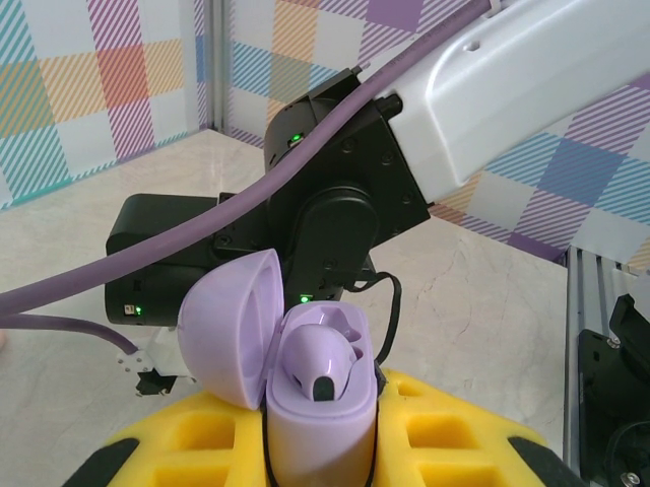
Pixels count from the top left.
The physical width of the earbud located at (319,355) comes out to 1.3 cm.
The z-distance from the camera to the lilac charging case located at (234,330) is 6.5 cm.
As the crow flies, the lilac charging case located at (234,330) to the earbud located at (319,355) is 1.5 cm.
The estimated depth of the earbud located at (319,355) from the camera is 6.9 cm.
